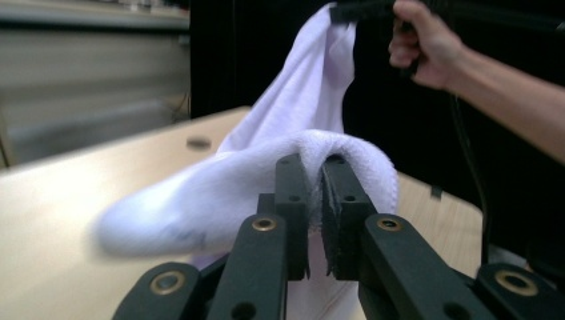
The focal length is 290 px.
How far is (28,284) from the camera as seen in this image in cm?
27.9

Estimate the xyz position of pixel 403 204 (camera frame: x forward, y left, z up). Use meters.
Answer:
(0.534, -0.226, -0.084)

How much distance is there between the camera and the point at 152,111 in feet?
7.182

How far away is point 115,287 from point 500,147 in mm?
1335

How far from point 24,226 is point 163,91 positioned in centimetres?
158.9

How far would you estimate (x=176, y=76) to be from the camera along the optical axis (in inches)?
71.35

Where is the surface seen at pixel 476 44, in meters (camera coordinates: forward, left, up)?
(1.018, -0.695, 0.409)

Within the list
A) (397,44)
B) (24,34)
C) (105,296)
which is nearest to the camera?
(105,296)

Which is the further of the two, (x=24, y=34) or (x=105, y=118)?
(x=105, y=118)

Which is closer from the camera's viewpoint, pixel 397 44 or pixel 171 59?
pixel 397 44

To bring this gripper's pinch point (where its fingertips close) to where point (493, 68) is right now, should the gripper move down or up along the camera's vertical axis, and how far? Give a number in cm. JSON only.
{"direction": "up", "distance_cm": 12.2}

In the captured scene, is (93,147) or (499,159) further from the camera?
(93,147)

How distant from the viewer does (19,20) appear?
3.413 ft

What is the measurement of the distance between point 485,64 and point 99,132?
200.5cm

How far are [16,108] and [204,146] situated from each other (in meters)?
1.166

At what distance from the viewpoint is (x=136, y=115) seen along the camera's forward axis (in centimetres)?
207.5

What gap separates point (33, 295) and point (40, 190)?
6.82 inches

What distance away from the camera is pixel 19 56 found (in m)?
1.143

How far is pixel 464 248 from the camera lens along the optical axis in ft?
1.500

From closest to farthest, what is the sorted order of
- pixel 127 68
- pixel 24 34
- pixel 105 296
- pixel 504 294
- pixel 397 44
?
pixel 504 294
pixel 105 296
pixel 397 44
pixel 24 34
pixel 127 68

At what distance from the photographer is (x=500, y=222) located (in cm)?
124.2

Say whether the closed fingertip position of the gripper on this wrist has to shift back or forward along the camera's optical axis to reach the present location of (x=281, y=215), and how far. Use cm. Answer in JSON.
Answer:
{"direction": "back", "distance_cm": 3.5}

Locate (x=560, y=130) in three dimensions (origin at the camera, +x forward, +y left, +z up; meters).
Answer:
(0.345, -0.336, 0.035)

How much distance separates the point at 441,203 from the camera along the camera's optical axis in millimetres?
565

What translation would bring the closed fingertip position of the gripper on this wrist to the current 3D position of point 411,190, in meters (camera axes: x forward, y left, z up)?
(0.475, -0.255, -0.056)

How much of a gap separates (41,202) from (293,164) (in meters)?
0.415

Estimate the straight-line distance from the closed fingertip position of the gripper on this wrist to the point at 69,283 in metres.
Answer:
0.306
